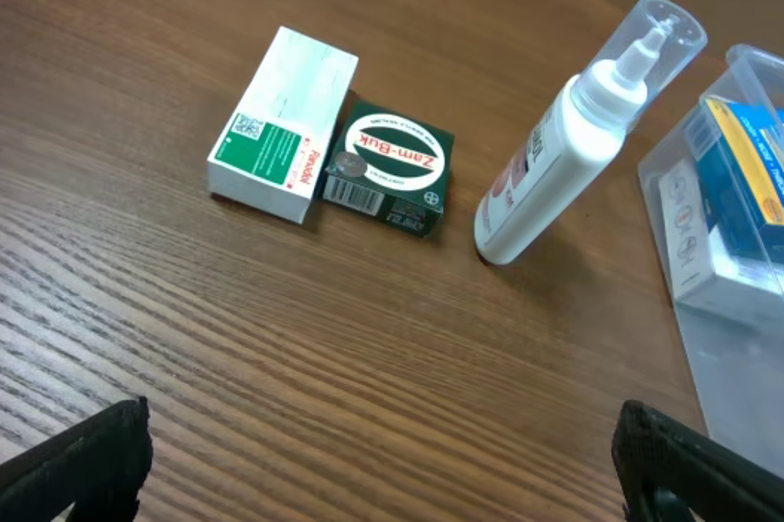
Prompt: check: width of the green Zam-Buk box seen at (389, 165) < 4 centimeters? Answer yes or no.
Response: no

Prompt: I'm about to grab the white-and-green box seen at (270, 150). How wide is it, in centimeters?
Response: 4.9 centimeters

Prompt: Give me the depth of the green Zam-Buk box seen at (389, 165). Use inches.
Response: 10.1 inches

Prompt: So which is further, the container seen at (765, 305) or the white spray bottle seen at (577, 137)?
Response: the container

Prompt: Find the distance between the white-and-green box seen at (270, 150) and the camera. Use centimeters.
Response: 23.6 centimeters

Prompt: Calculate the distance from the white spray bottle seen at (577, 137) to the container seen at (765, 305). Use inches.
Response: 5.3 inches

